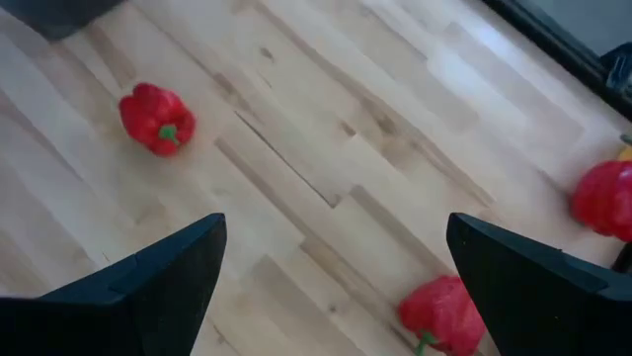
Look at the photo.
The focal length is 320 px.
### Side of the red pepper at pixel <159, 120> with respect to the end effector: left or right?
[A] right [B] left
B

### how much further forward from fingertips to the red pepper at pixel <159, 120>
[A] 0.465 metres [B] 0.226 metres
B

